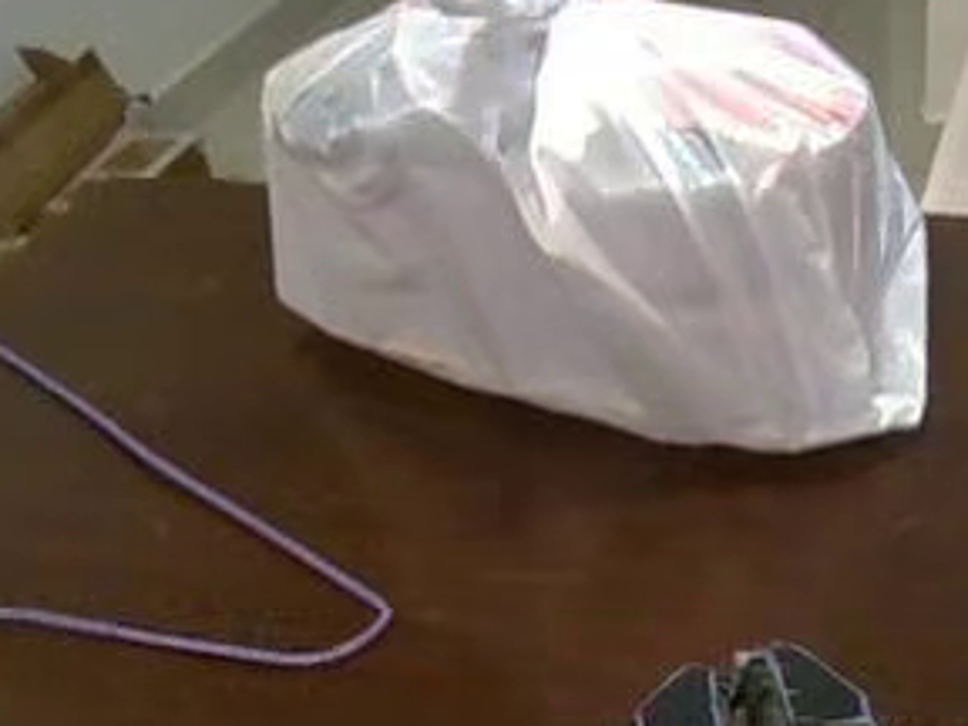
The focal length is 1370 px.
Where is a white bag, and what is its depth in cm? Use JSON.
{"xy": [589, 199], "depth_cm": 40.2}
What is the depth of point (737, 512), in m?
0.437
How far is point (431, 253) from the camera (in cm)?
44.5
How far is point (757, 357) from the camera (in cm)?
42.8
